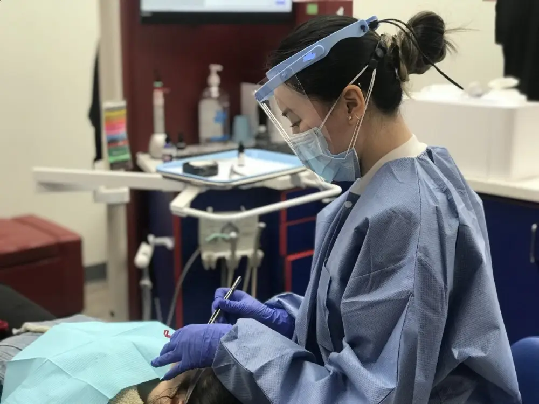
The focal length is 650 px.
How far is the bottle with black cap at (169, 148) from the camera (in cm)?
235.9
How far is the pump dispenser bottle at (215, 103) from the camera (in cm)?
256.8
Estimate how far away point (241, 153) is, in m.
2.109
